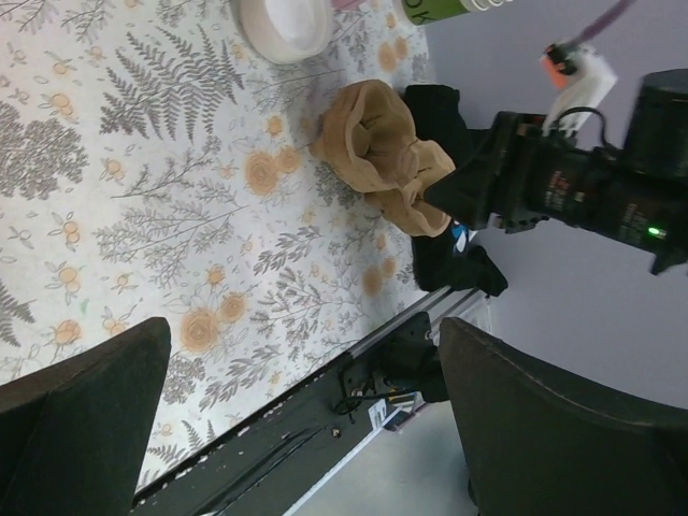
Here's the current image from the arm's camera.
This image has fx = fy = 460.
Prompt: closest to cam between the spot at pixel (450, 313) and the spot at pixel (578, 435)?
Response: The spot at pixel (578, 435).

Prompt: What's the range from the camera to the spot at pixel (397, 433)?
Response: 66.3 cm.

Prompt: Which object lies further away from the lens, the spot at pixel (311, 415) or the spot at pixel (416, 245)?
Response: The spot at pixel (416, 245).

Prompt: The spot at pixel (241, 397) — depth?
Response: 46.4 cm.

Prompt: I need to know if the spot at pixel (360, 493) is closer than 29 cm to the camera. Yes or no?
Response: No.

